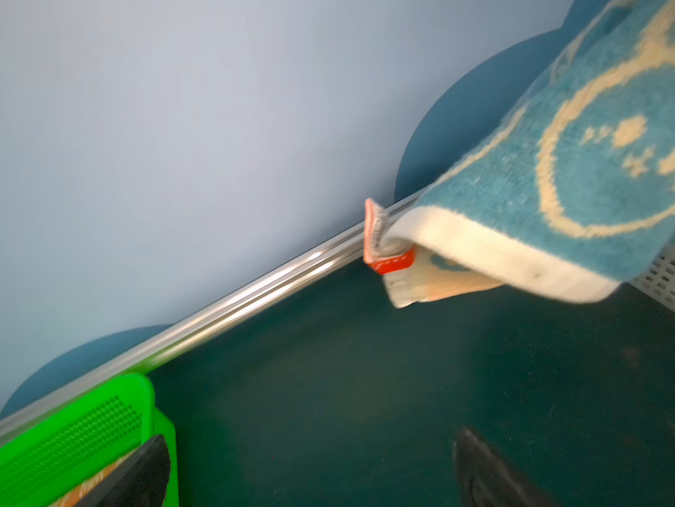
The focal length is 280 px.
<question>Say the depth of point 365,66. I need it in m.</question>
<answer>0.331 m</answer>
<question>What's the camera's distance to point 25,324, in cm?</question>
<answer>33.6 cm</answer>
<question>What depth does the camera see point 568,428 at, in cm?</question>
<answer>28.5 cm</answer>
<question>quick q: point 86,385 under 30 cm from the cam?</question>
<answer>no</answer>
